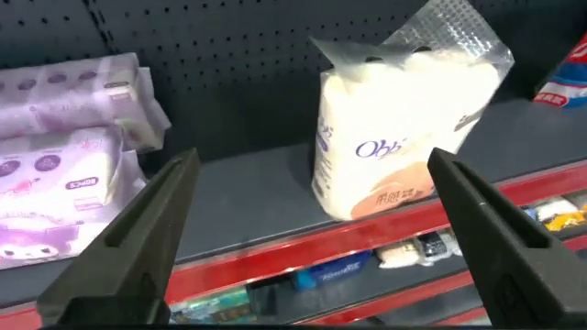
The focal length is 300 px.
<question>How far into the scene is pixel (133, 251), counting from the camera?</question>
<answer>About 77 mm.</answer>
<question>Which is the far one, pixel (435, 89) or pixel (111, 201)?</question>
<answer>Pixel (111, 201).</answer>
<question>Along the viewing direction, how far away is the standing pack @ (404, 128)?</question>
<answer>About 228 mm.</answer>
